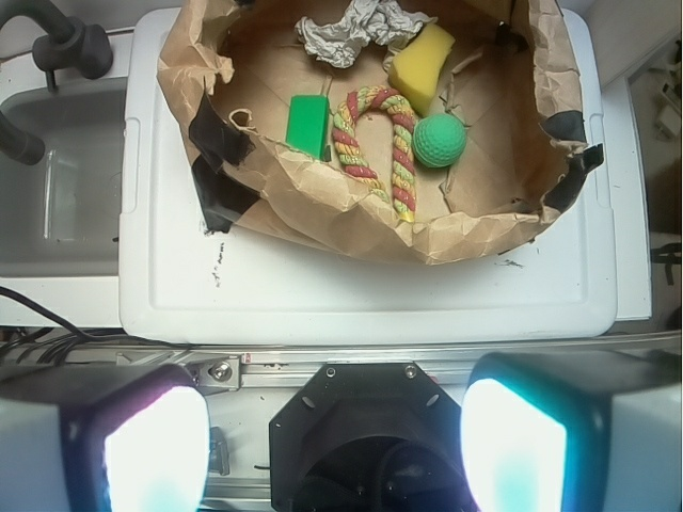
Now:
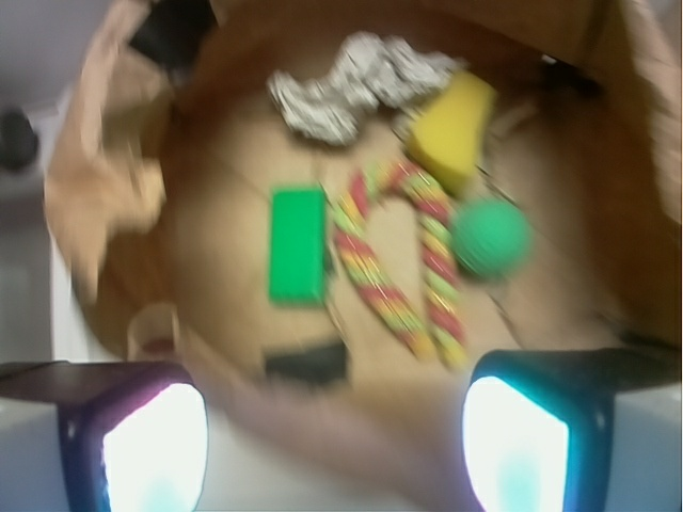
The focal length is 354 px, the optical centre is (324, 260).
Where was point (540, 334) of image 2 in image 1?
[471, 215]
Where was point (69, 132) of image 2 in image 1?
[180, 28]
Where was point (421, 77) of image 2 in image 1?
[401, 24]
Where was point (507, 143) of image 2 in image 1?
[462, 80]
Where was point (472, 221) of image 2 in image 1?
[426, 125]
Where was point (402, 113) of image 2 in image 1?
[388, 52]
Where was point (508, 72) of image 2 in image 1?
[470, 30]
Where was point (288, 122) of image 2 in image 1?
[307, 49]
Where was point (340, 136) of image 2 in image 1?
[342, 61]
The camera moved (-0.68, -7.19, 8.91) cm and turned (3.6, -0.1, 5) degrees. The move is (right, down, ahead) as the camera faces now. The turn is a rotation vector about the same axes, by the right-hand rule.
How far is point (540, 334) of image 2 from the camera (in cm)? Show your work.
Match in image 1: (471, 215)
Lens distortion: too large to triangulate
Estimated depth ≈ 19.7 cm
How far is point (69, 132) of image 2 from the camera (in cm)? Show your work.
Match in image 1: (180, 28)
Lens distortion: too large to triangulate
Estimated depth ≈ 11.6 cm
